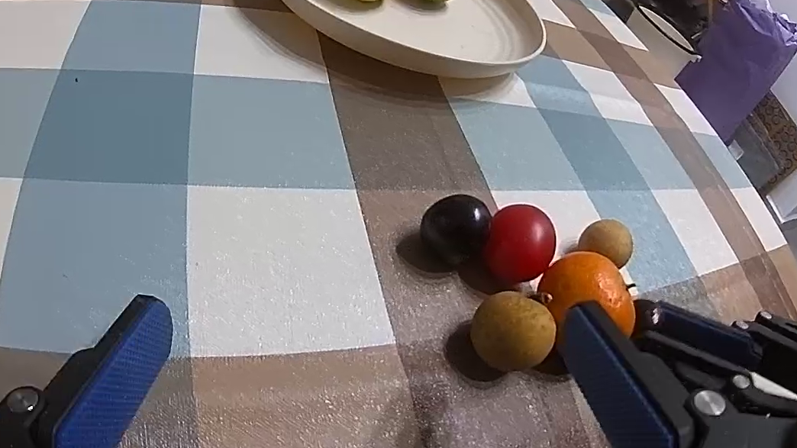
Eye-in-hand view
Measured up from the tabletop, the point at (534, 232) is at 26 mm.
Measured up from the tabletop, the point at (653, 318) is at 25 mm.
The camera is 138 mm above the tabletop.
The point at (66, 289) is 0 mm above the tabletop.
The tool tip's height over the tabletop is 24 mm.
